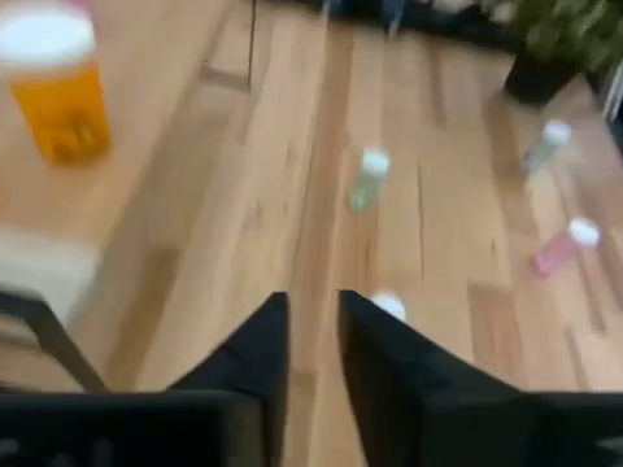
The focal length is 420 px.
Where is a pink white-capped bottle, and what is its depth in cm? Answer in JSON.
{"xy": [579, 238], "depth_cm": 37.3}
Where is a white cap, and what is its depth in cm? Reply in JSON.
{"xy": [38, 34], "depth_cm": 18.6}
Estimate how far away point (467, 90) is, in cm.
59.3
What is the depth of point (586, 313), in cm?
40.3
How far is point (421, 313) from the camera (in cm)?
37.9
